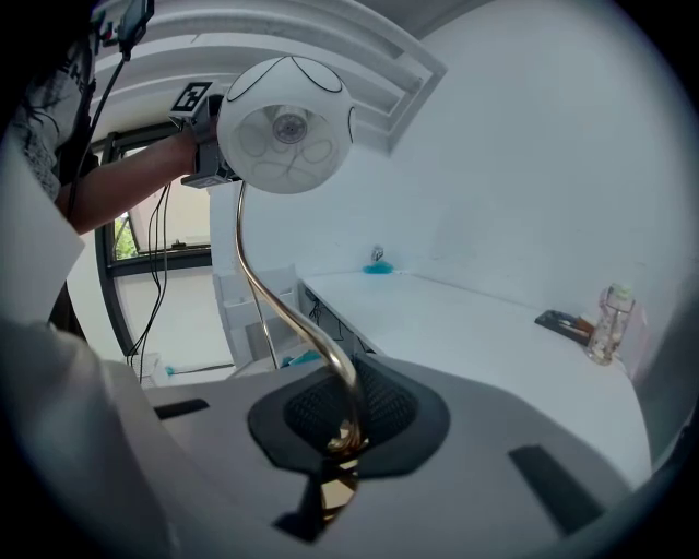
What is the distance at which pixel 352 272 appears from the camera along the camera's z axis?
1.018m

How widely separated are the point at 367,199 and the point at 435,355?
95.0cm

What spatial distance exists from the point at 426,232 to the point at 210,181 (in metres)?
0.907

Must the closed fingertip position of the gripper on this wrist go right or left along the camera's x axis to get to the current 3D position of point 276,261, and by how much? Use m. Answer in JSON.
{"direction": "left", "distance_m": 0.373}

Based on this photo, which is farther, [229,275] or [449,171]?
[449,171]

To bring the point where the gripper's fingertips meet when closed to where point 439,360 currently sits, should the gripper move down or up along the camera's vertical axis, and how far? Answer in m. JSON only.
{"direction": "down", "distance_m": 0.099}

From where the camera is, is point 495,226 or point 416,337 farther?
point 495,226

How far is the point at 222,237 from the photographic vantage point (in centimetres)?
61.2

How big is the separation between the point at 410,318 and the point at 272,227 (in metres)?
0.724

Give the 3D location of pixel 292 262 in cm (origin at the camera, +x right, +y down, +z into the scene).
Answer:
(-31.3, -6.9, 82.8)

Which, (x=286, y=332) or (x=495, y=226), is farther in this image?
(x=286, y=332)

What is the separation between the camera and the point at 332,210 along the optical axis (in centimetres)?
88.2

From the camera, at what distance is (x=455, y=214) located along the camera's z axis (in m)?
0.680

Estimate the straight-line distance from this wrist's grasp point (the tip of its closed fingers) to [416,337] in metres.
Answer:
0.279

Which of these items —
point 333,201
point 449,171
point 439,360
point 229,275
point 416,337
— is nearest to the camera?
point 439,360

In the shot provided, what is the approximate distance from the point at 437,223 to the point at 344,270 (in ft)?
1.913

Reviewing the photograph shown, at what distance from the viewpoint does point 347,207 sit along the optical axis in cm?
92.5

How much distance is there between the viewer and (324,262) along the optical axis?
91.9 centimetres

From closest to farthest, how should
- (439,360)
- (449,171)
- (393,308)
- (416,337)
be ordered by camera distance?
(439,360) < (416,337) < (393,308) < (449,171)

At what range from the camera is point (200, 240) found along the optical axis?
896 mm

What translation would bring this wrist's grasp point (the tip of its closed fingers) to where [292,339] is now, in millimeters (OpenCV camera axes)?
(-316, 288, 720)

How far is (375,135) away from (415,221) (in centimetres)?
66.5

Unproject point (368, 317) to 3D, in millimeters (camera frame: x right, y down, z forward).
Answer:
(44, 110, 428)

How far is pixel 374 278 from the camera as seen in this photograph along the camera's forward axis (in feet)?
2.794

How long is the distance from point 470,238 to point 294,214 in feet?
2.787

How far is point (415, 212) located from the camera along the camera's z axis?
2.897 ft

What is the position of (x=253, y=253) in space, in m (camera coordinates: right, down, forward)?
(-0.474, -0.107, 0.724)
